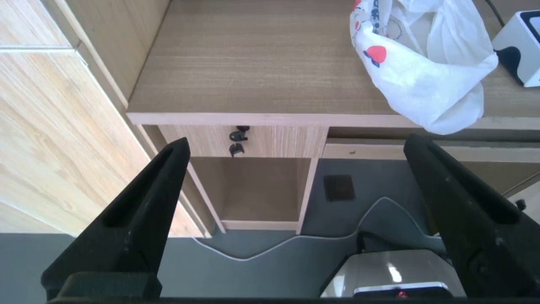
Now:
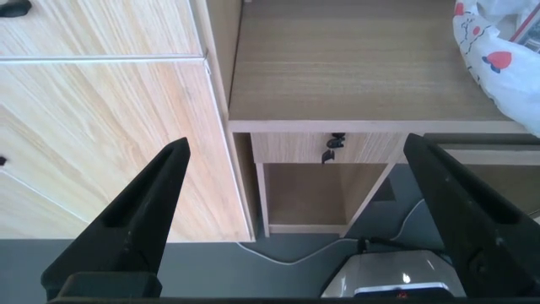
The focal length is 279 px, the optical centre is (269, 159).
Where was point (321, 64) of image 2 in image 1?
[230, 59]
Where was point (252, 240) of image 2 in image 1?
[206, 235]
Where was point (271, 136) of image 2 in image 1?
[178, 128]
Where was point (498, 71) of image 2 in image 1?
[378, 65]
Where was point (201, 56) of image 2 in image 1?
[70, 47]
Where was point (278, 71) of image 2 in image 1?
[186, 65]
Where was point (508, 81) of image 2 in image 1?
[387, 75]
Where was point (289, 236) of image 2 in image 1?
[245, 233]
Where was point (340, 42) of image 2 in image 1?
[256, 38]
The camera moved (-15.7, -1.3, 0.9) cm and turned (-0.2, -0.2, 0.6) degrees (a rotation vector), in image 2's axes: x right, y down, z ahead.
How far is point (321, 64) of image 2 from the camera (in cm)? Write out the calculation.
In image 1: (230, 59)
Lens distortion: small
Corrected for the turn = (230, 59) rotated by (0.2, 0.2, -0.6) degrees = (230, 58)
Disparity in x = 230 - 321 = -91 px
Pixels from centre = 230 - 269 = -39 px
Depth = (focal length · move right - pixels from centre · move ahead) / disparity = (279 · (-15.7) - (-39) · 0.9) / (-91) = (-4380.3 - (-35.1)) / (-91) = -4345.2 / (-91) = 47.7 cm
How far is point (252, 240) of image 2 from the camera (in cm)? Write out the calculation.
In image 1: (206, 235)
Lens distortion: small
Corrected for the turn = (206, 235) rotated by (0.2, 0.2, -0.6) degrees = (208, 235)
Disparity in x = 208 - 252 = -44 px
Pixels from centre = 208 - 269 = -61 px
Depth = (focal length · move right - pixels from centre · move ahead) / disparity = (279 · (-15.7) - (-61) · 0.9) / (-44) = (-4380.3 - (-54.9)) / (-44) = -4325.4 / (-44) = 98.3 cm
